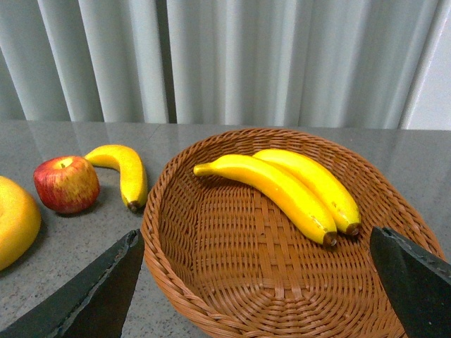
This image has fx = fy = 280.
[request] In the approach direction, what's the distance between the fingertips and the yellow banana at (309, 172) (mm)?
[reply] The yellow banana at (309, 172): 235 millimeters.
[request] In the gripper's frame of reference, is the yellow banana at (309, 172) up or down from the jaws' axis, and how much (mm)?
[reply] The gripper's vertical error to the yellow banana at (309, 172), expressed in its own frame, is 110 millimeters down.
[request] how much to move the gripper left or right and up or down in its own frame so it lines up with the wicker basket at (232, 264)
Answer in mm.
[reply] The gripper should go 1 millimeter to the left and 145 millimeters down.
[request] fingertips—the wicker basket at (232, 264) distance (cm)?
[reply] Around 18.5 centimeters to the wicker basket at (232, 264).
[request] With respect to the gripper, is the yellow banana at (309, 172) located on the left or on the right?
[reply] It's right for the yellow banana at (309, 172).
